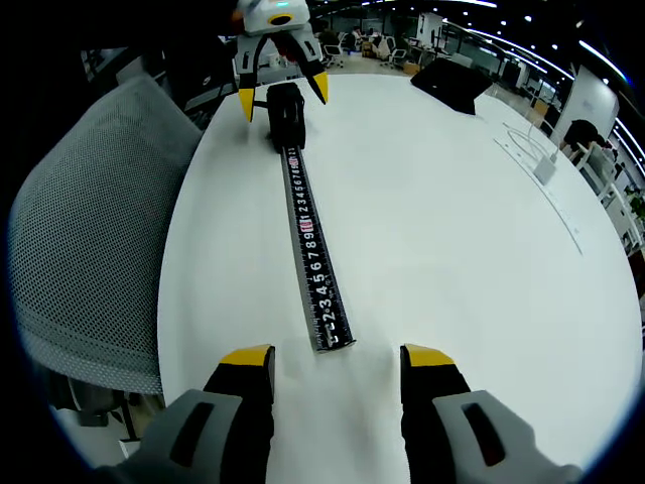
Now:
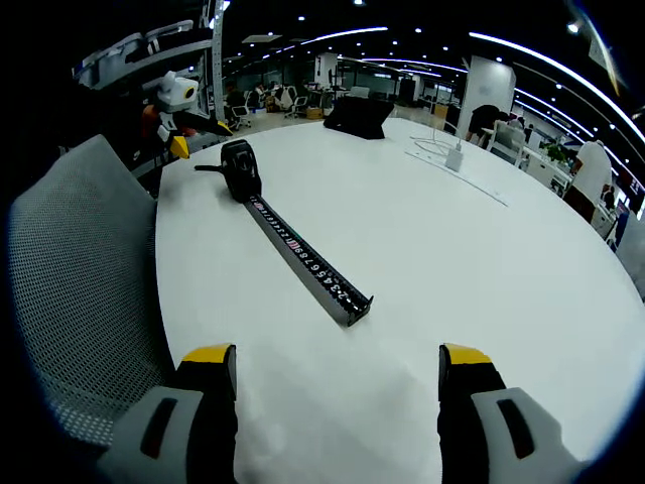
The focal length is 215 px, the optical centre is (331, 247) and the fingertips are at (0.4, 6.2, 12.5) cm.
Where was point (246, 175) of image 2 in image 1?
[288, 123]
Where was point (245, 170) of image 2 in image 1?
[285, 118]
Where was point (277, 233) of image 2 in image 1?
[295, 205]
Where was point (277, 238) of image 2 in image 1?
[292, 211]
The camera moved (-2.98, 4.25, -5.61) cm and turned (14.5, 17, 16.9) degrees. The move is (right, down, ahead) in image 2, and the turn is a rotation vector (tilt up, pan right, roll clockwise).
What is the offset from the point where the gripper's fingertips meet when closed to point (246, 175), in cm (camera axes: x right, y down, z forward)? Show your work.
Same point in image 1: (288, 123)
Lens distortion: noticeable, but triangulation still works here
Without the rotation = (288, 123) rotated by (-14.5, -17, -16.9) degrees = (195, 203)
Parallax in x = 195 - 246 = -51 px
Pixels from centre = 195 - 331 = -136 px
Depth = (focal length * move right - pixels from centre * move ahead) / parallax = (215 * (-2.98) - (-136) * (-5.61)) / (-51) = (-640.7 - 762.96) / (-51) = -1403.66 / (-51) = 27.5 cm
Right of the camera: about -12.0 cm
Down from the camera: about -10.2 cm
From the fingertips = (right, down, depth) - fingertips = (-12.0, -10.2, 27.5) - (0.4, 6.2, 12.5) = (-12.4, -16.4, 15.0) cm
Between the fingers? no
